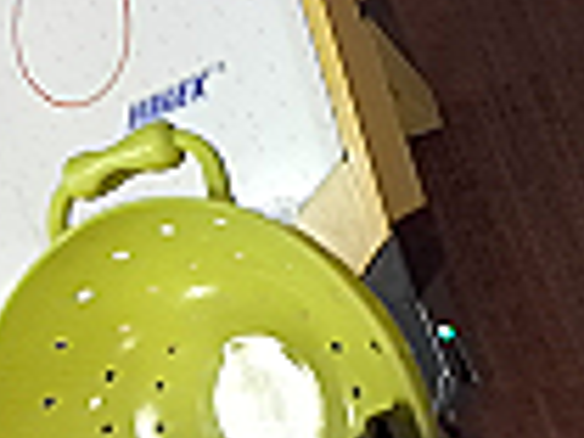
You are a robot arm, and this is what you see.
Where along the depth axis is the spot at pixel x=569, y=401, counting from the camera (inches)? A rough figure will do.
40 inches
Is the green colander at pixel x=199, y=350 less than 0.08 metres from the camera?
nope
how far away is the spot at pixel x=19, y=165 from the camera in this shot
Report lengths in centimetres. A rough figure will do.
45 centimetres
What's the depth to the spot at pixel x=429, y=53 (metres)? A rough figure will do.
1.03 metres
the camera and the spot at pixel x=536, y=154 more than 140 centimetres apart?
nope
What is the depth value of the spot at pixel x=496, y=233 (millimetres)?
1021 millimetres
